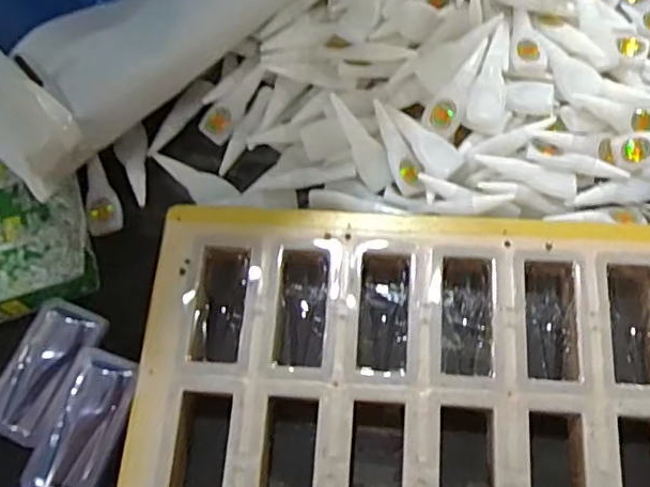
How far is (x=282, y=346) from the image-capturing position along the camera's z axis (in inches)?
17.83

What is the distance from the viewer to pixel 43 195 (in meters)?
0.508

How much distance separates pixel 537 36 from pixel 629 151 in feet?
0.418

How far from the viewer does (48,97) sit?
1.640ft

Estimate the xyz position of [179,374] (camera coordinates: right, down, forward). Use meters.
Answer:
(-0.107, 0.097, 0.454)

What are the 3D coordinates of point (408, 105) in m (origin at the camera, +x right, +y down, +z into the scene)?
(0.073, -0.118, 0.538)

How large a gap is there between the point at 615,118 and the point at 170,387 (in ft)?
1.361

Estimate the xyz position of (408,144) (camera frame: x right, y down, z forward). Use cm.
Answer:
(7.0, -8.1, 51.4)

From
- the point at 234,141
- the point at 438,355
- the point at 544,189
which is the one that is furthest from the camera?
the point at 234,141

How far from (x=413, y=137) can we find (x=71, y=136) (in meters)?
0.269

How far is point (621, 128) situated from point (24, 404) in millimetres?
523

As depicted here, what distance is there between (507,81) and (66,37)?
0.354m

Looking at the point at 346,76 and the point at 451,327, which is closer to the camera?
the point at 451,327

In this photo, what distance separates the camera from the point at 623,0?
1.869 feet

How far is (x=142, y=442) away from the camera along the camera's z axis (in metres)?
0.436

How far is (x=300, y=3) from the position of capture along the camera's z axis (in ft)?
1.881

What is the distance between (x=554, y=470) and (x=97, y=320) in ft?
1.230

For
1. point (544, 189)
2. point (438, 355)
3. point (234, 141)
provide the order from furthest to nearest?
point (234, 141) > point (544, 189) > point (438, 355)

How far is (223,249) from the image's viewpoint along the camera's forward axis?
1.610 feet

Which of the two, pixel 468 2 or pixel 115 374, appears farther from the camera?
pixel 468 2

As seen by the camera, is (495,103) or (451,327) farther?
(495,103)

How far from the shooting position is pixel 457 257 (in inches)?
18.44

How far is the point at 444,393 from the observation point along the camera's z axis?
1.412 feet
